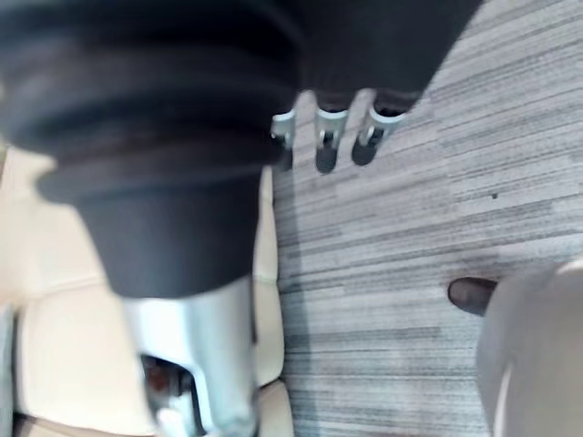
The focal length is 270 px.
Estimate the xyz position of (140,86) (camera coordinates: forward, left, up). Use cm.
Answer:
(4.5, 2.4, 2.4)

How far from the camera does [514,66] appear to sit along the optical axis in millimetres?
554

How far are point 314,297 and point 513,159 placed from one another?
1.629ft

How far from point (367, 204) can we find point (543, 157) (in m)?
0.328

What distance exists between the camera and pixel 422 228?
58.1 centimetres

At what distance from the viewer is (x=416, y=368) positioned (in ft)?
1.796

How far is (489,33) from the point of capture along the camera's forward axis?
0.588 metres

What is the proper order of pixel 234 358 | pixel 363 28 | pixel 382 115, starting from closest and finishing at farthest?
pixel 363 28 < pixel 234 358 < pixel 382 115

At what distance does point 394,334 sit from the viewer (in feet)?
1.887

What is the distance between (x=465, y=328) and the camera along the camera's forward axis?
51.9cm

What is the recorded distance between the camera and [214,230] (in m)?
0.062

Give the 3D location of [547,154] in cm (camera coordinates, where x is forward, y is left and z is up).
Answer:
(50.1, -48.8, 13.9)

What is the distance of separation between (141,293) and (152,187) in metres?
0.027

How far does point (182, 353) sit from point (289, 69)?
0.071 m

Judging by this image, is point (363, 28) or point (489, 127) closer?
point (363, 28)

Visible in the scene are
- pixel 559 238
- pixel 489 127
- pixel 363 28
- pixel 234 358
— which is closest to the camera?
pixel 363 28

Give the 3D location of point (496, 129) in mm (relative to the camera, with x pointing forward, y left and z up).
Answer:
(548, -427, 200)

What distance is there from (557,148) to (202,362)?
70.0 cm

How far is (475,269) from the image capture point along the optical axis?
0.526 metres

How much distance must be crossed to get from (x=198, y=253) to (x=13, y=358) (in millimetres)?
684

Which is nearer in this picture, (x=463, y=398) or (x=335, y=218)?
(x=463, y=398)

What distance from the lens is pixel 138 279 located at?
0.197 ft

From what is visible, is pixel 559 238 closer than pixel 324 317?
Yes
